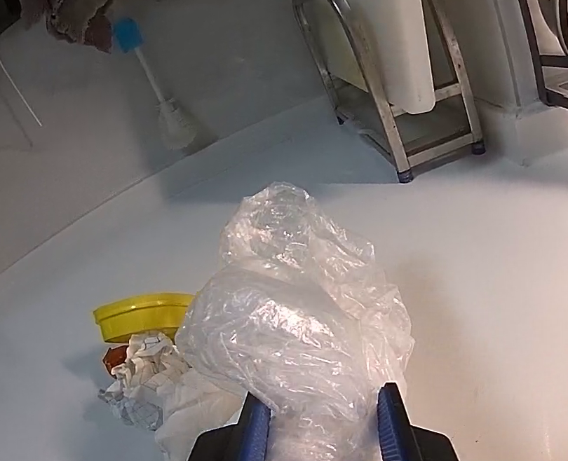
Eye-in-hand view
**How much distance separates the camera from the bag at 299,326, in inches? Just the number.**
4.8

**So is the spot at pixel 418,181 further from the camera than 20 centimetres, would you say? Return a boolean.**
True

